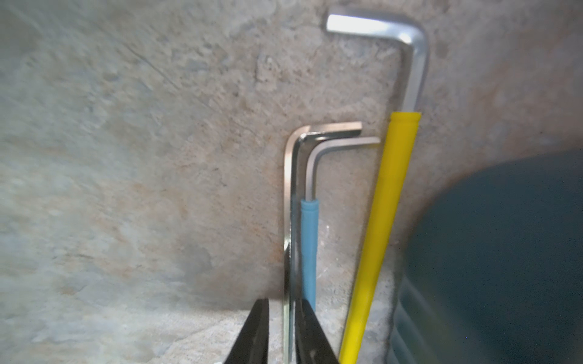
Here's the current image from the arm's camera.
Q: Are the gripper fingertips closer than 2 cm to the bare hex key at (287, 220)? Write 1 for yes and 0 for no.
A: 0
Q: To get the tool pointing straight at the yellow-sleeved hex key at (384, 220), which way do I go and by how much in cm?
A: I'd say 3.9 cm to the right and 4.0 cm up.
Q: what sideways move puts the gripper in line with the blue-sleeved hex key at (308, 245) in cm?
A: 0.9 cm to the right, roughly.
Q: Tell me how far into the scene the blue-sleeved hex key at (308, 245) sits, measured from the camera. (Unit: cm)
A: 8.5 cm or so.
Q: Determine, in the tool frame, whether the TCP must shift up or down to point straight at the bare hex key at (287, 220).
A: In the gripper's own frame, the vertical direction toward the bare hex key at (287, 220) is up.
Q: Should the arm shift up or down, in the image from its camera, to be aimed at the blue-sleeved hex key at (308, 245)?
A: The gripper should go up.
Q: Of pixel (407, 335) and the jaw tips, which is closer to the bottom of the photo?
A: Pixel (407, 335) is closer to the bottom edge than the jaw tips.
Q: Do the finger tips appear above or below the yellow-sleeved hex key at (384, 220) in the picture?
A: In the picture, the finger tips are below the yellow-sleeved hex key at (384, 220).
